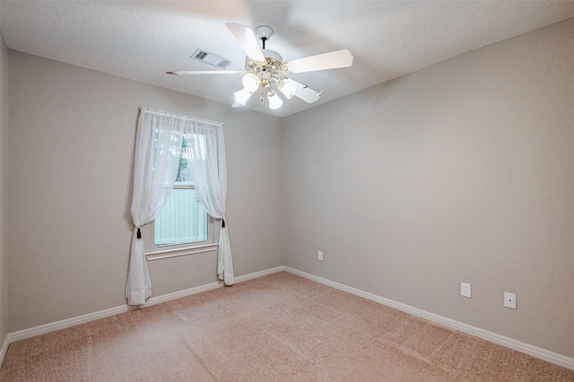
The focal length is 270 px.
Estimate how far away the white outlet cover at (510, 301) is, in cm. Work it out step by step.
Edges: (510, 292), (510, 308)
True size ~ 13.1 cm
Size in the image = 308 - 292 = 16 px
Distance = focal length * true size / size in the image = 270 * 13.1 / 16 = 221.1 cm
